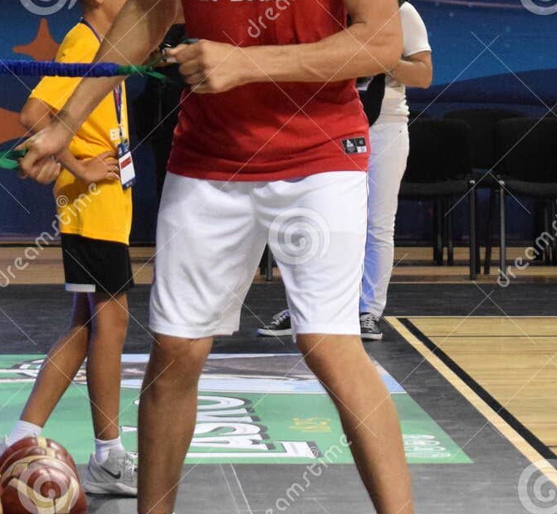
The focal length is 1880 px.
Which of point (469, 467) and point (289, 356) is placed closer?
point (469, 467)

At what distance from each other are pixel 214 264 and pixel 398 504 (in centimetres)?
73

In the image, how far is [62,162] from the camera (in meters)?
5.58

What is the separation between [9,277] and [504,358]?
4272 mm

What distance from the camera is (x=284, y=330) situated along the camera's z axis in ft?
32.1

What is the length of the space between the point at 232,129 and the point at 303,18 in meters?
0.32

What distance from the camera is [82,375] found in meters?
8.62

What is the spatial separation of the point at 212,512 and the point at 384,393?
1.56 metres

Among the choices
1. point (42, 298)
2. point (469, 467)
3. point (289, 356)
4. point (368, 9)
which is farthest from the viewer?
point (42, 298)

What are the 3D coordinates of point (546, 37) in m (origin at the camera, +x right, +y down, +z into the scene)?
(1.89, -1.55, 13.12)

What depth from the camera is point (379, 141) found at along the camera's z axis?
29.4 feet

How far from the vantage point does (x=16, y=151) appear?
4555 mm

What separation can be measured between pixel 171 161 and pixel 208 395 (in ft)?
10.8

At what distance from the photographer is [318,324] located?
453cm

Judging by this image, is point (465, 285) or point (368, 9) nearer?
point (368, 9)

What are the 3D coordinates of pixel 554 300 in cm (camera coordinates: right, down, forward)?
(165, 26, 1117)

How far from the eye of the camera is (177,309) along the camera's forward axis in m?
4.62

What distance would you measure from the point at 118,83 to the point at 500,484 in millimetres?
1857

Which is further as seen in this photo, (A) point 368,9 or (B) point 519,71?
(B) point 519,71

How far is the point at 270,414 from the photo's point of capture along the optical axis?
7.60 meters

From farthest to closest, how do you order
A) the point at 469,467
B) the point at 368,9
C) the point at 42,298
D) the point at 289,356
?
1. the point at 42,298
2. the point at 289,356
3. the point at 469,467
4. the point at 368,9

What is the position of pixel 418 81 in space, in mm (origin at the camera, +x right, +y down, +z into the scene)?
(616, -776, 8272)

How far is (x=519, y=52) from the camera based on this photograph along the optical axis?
43.1 feet
